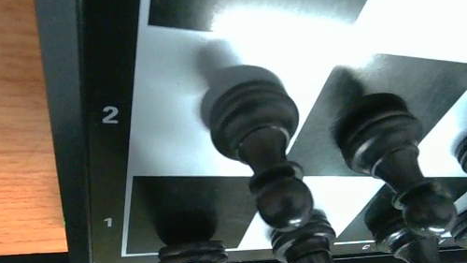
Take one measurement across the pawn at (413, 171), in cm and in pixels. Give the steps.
Actual size ≈ 2.6 cm
Edge pixels: (353, 110), (456, 214)
Size in pixels = sqrt((456 - 353)^2 + (214 - 110)^2) = 146 px
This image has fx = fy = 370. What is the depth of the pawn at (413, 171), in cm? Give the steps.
Distance = focal length * actual size / size in pixels = 370 * 2.6 / 146 = 6.6 cm
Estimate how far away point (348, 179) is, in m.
0.088
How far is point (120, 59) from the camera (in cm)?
5.4
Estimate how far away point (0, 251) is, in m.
0.115
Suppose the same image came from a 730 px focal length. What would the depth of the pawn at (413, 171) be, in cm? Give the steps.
Distance = focal length * actual size / size in pixels = 730 * 2.6 / 146 = 13.0 cm
